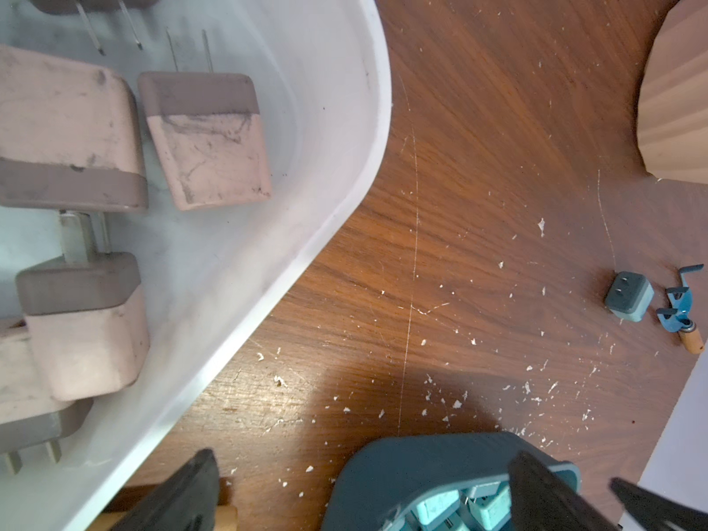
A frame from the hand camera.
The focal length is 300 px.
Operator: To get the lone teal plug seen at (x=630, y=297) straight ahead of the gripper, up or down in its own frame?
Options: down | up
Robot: down
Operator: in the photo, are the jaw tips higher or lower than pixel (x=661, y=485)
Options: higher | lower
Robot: higher
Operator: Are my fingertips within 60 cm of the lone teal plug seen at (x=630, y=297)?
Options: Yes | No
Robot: Yes
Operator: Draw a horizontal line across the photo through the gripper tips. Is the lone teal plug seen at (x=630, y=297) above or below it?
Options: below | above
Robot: above
